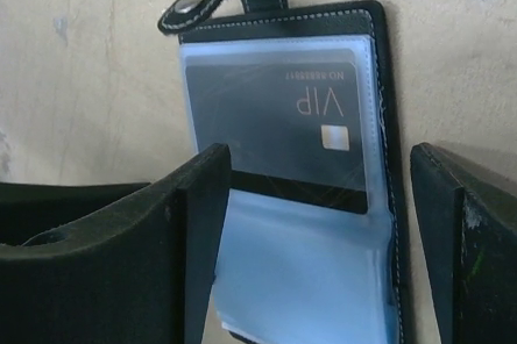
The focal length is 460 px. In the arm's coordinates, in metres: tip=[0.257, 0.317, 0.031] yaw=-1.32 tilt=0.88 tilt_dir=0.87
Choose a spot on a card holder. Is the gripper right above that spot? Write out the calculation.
Card holder: at (289, 86)
Spot straight below the gripper: (340, 144)
Error right in the picture ≈ -0.022 m
Error up in the picture ≈ 0.019 m
Picture right, in the arm's axes = (cos(yaw), sin(yaw)) = (cos(-1.32), sin(-1.32)) = (0.248, -0.969)
Picture up, in the arm's axes = (-sin(yaw), cos(yaw)) = (0.969, 0.248)
Move = error right · picture right + error up · picture up = -0.022 · (0.248, -0.969) + 0.019 · (0.969, 0.248) = (0.013, 0.026) m
Target = tip + move = (0.257, 0.317) + (0.013, 0.026) = (0.270, 0.343) m
Length of the move = √(0.013² + 0.026²) = 0.029 m
Lined up (within 0.02 m)? 0.029 ≥ 0.02, so no
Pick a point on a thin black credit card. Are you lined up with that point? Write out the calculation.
Thin black credit card: at (287, 116)
Spot straight below the gripper: (340, 144)
Error right in the picture ≈ -0.024 m
Error up in the picture ≈ 0.007 m
Picture right, in the arm's axes = (cos(yaw), sin(yaw)) = (cos(-1.32), sin(-1.32)) = (0.248, -0.969)
Picture up, in the arm's axes = (-sin(yaw), cos(yaw)) = (0.969, 0.248)
Move = error right · picture right + error up · picture up = -0.024 · (0.248, -0.969) + 0.007 · (0.969, 0.248) = (0.001, 0.025) m
Target = tip + move = (0.257, 0.317) + (0.001, 0.025) = (0.258, 0.342) m
Length of the move = √(0.001² + 0.025²) = 0.025 m
Lined up (within 0.02 m)? 0.025 ≥ 0.02, so no
